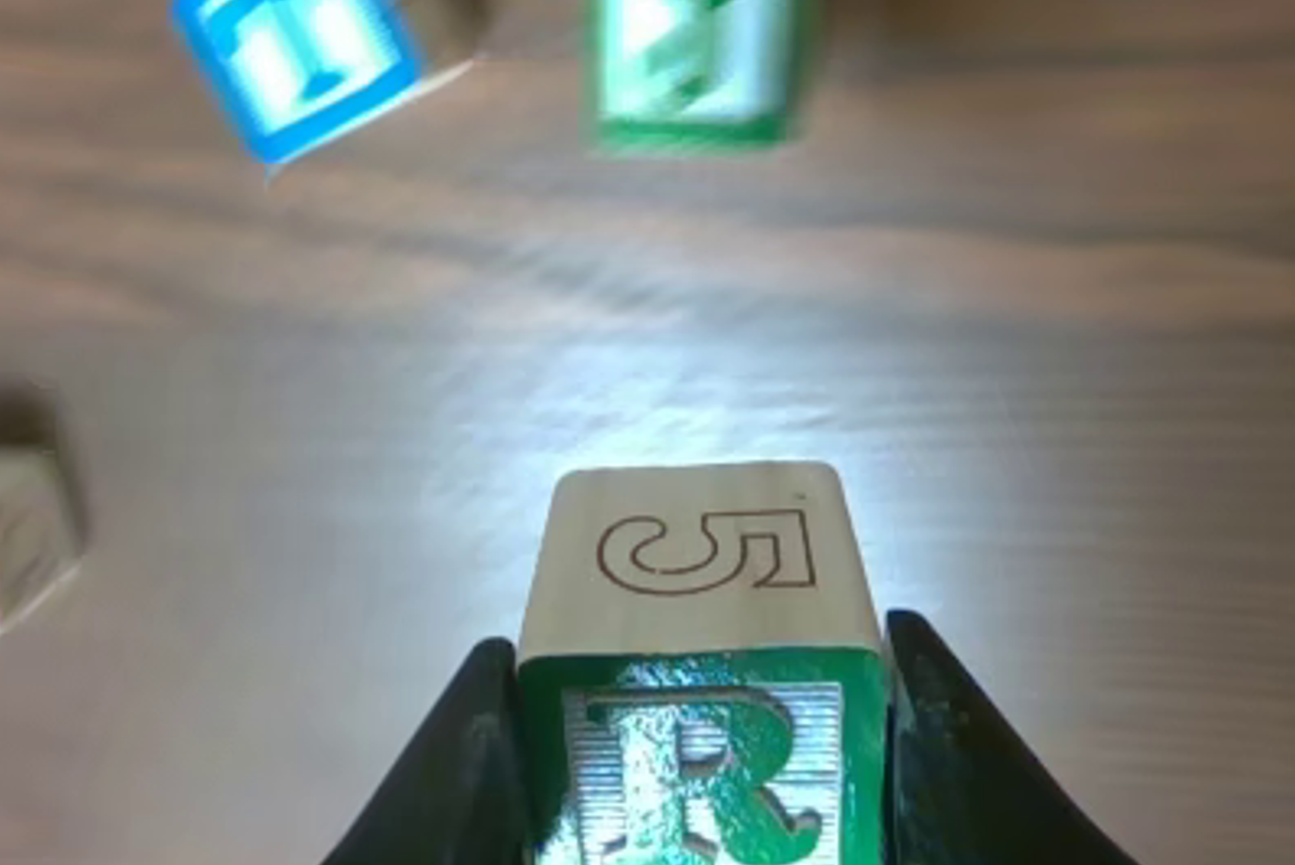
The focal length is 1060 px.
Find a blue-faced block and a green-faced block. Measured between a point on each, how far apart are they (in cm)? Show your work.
Blue-faced block: at (304, 37), depth ≈ 16.2 cm
Green-faced block: at (699, 40), depth ≈ 15.2 cm
Offset in the image plane ≈ 6.0 cm
Depth offset = 16.2 − 15.2 = 1.0 cm
Total distance = √(offset in the image plane² + depth offset²) = √(6.0² + 1.0²) = 6.1 cm
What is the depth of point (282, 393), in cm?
22.2
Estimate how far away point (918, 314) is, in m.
0.193
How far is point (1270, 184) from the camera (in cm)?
17.5
